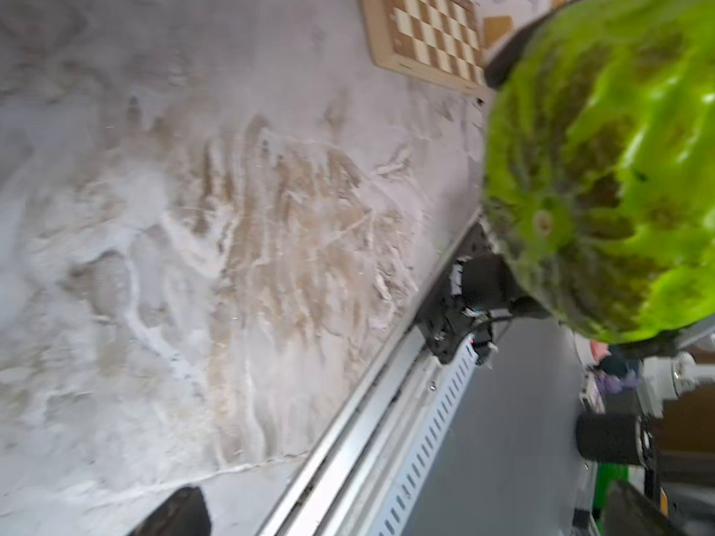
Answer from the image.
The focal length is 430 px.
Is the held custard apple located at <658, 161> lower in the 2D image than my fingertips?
No.
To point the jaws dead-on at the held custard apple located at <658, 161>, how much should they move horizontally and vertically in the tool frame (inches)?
Go 1.7 inches right and 2.7 inches up.
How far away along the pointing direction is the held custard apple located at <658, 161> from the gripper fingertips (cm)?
Around 1.1 centimeters forward.
